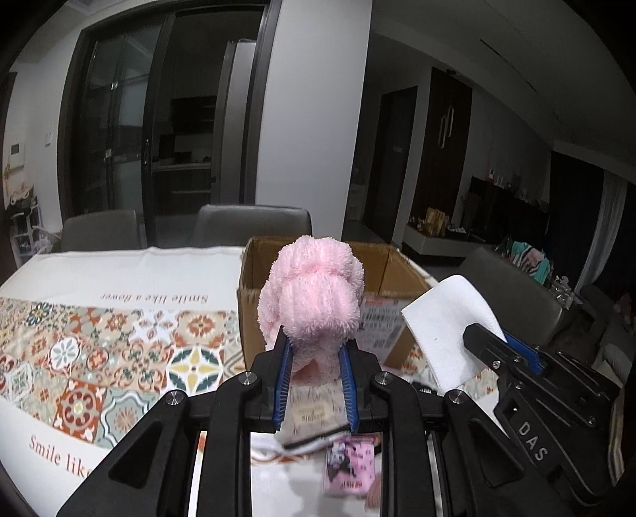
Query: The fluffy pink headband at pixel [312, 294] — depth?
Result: 0.093 m.
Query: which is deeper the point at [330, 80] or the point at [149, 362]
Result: The point at [330, 80].
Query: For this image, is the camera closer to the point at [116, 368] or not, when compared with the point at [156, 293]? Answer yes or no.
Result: Yes.
